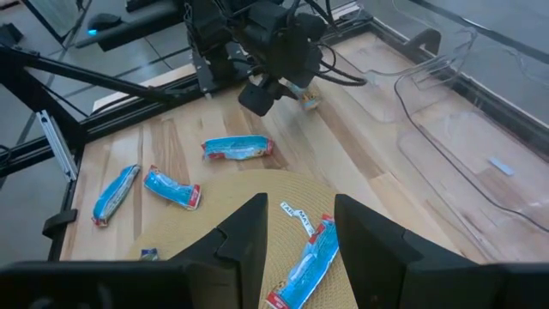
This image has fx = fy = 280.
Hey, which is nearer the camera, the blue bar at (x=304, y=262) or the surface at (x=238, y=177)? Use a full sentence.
Between the blue bar at (x=304, y=262) and the surface at (x=238, y=177), the one that comes first in depth is the blue bar at (x=304, y=262).

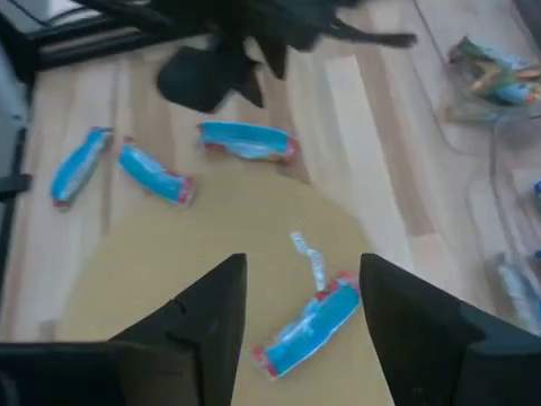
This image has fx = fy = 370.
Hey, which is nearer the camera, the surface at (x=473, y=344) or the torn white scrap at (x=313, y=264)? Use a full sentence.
Between the surface at (x=473, y=344) and the torn white scrap at (x=313, y=264), the one that comes first in depth is the surface at (x=473, y=344).

